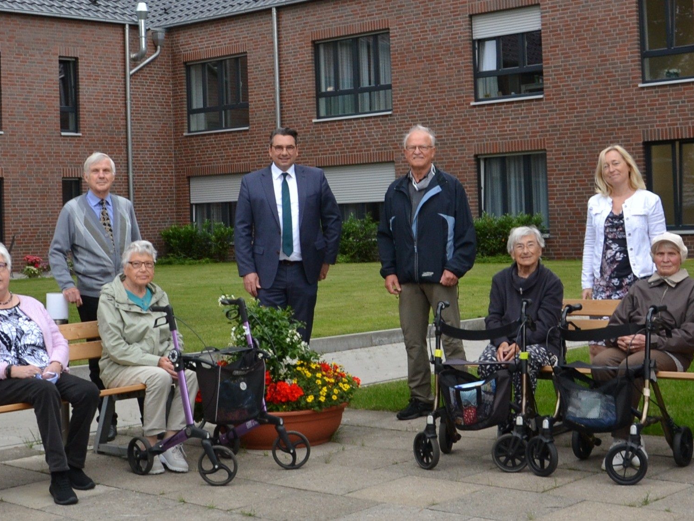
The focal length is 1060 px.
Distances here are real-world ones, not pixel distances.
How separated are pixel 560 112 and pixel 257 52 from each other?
8.80m

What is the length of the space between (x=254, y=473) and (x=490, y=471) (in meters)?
1.38

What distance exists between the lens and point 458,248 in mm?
7770

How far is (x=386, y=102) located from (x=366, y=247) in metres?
3.82

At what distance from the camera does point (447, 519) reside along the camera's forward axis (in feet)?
16.7

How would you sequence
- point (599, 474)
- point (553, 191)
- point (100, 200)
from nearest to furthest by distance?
point (599, 474), point (100, 200), point (553, 191)

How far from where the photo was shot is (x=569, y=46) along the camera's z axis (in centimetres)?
2401

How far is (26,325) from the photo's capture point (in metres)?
6.22

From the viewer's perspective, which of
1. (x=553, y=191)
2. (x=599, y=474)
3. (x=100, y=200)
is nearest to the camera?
(x=599, y=474)

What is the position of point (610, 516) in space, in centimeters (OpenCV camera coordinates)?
(124, 120, 503)

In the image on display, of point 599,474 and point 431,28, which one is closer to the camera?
point 599,474

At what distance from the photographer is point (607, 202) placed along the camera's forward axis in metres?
7.41

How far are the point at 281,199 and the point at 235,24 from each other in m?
22.3

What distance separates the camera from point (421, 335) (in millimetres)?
7919

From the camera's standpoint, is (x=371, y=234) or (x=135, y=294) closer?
(x=135, y=294)

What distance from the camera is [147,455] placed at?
626cm

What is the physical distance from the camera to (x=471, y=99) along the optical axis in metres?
25.5

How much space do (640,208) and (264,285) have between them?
266 centimetres

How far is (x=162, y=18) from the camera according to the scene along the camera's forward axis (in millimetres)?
30334

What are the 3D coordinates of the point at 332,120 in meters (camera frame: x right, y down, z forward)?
(-0.39, -3.66, 27.78)

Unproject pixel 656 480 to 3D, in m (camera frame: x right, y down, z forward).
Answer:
(1.66, 1.18, 5.73)

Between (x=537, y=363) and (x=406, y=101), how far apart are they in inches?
798

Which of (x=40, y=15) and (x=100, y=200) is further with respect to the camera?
(x=40, y=15)
